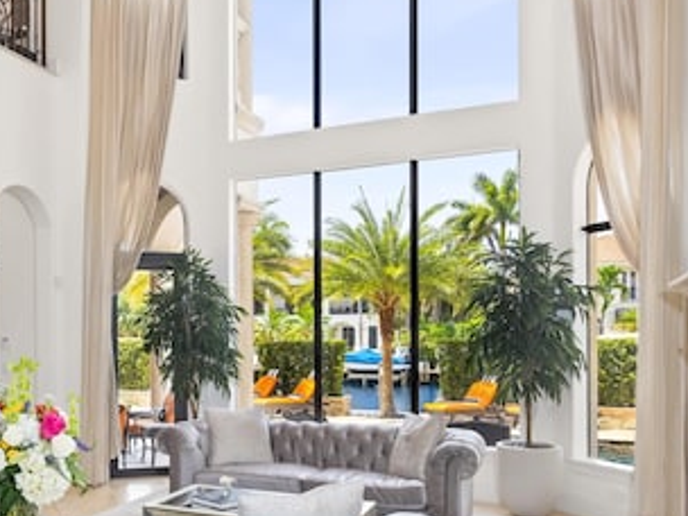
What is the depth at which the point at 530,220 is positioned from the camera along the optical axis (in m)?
7.62

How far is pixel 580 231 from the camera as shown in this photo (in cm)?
758

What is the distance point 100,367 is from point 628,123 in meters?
4.75

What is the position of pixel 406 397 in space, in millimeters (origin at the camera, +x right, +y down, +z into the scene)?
(532, 1245, 8349)

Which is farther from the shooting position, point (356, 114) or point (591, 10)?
point (356, 114)

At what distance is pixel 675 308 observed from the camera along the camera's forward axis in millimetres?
6377

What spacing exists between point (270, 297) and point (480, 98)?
280 centimetres

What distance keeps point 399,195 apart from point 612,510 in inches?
123

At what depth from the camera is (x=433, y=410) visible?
8.18 meters

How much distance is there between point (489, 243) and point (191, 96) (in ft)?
11.1

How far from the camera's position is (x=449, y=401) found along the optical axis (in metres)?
8.30

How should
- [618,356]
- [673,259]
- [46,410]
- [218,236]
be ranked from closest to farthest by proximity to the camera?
[46,410] → [673,259] → [618,356] → [218,236]

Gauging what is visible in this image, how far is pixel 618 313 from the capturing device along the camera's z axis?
7.48 m

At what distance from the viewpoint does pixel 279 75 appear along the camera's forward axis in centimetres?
910

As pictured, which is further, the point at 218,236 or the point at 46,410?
the point at 218,236

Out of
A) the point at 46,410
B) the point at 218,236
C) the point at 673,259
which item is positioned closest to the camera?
the point at 46,410

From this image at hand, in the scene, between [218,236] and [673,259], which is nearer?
[673,259]

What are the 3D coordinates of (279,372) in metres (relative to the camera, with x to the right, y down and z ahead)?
(-0.65, 1.13, 9.04)

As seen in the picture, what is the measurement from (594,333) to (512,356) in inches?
42.6

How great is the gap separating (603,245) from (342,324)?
8.33 feet

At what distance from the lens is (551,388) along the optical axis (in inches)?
274

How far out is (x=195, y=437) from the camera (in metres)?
6.70

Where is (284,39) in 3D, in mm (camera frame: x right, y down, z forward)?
(-612, -2204, 9087)
